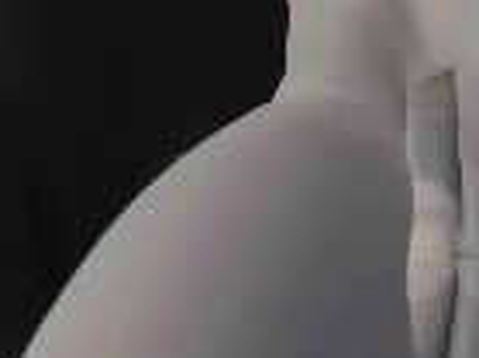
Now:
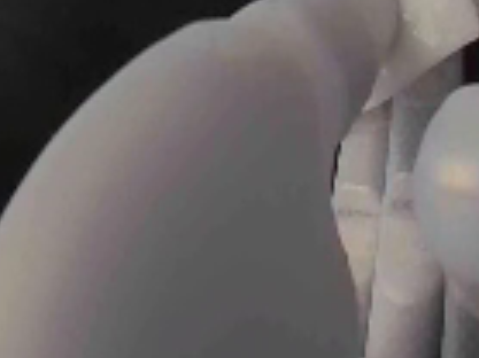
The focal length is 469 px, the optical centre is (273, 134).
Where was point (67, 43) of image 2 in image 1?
out of view
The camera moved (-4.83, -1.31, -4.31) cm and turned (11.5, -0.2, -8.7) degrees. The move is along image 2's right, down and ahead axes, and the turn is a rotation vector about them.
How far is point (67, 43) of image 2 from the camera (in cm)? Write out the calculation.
Same point in image 1: out of view, so can't triangulate
Depth ~ 104.3 cm
